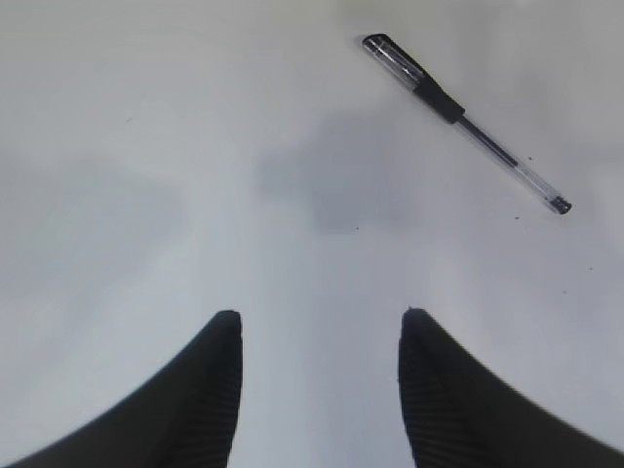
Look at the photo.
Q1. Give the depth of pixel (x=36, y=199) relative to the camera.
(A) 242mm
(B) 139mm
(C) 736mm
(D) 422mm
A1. A

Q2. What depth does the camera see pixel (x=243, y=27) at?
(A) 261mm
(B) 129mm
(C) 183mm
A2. A

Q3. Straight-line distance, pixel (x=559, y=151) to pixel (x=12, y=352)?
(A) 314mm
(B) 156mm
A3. A

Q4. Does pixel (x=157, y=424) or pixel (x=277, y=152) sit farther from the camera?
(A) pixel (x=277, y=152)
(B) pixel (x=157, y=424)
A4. A

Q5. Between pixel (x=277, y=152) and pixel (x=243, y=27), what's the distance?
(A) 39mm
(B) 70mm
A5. B

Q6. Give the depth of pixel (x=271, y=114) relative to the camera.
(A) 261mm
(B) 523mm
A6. A

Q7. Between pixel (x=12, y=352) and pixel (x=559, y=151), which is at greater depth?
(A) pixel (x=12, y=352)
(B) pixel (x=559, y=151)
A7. B

